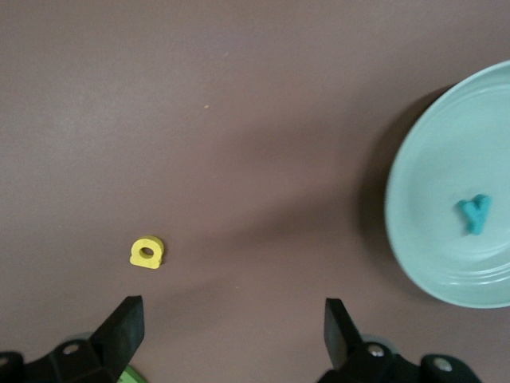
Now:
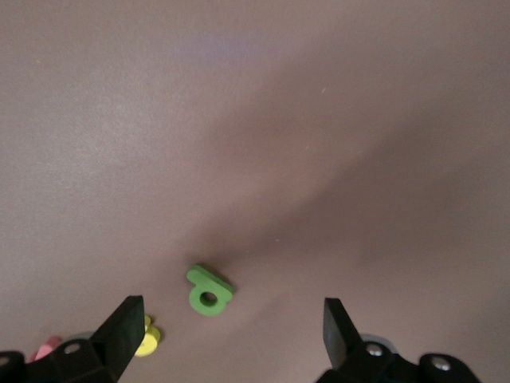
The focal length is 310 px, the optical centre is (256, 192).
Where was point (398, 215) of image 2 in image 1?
[267, 367]
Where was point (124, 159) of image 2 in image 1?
[98, 294]
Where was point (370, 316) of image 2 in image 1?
out of view
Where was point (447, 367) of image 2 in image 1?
on the gripper
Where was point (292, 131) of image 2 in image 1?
[212, 305]
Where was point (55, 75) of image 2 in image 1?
[68, 235]
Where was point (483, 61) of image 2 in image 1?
[338, 295]
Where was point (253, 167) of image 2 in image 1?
[182, 319]
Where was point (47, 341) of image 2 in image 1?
out of view
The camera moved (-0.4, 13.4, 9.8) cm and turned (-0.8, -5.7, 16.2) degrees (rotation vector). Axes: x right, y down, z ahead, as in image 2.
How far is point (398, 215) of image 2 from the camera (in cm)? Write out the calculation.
In image 1: (267, 367)
Lens distortion: small
Without the rotation = (267, 367) rotated by (0.8, 5.7, -16.2) degrees = (346, 350)
Parallax in y = 350 − 215 = 135 px
Pixels from centre = 350 − 192 = 158 px
Depth = (focal length × move down − pixels from centre × move ahead) ÷ parallax = (310 × 13.4 − 158 × 9.8) ÷ 135 = (4154 − 1548.4) ÷ 135 = 2605.6 ÷ 135 = 19.3 cm
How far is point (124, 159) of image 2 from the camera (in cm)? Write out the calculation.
In image 1: (98, 294)
Lens distortion: small
Without the rotation = (98, 294) rotated by (0.8, 5.7, -16.2) degrees = (167, 319)
Parallax in y = 319 − 159 = 160 px
Pixels from centre = 319 − 192 = 127 px
Depth = (focal length × move down − pixels from centre × move ahead) ÷ parallax = (310 × 13.4 − 127 × 9.8) ÷ 160 = (4154 − 1244.6) ÷ 160 = 2909.4 ÷ 160 = 18.2 cm
